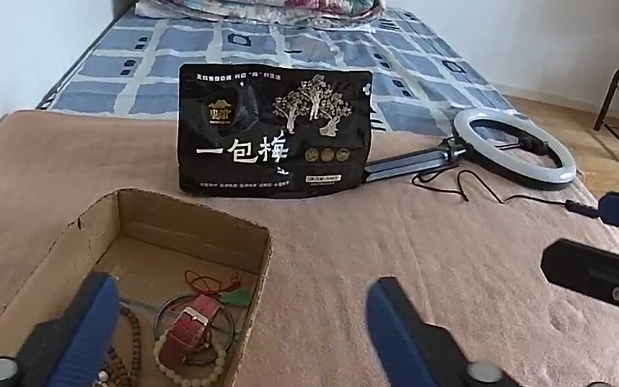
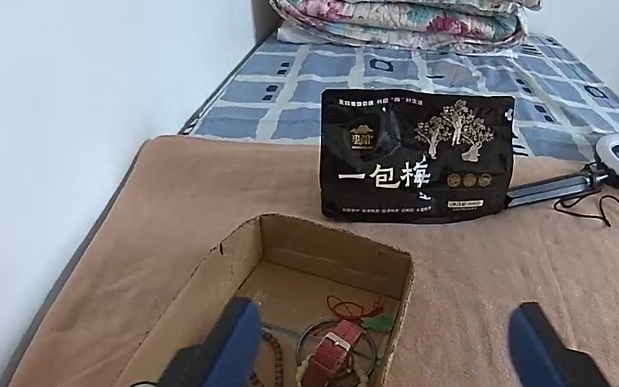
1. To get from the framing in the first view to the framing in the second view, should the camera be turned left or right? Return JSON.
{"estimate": "left"}
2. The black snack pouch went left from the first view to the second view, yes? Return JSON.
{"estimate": "no"}
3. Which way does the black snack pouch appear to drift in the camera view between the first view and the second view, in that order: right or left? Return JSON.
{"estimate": "right"}
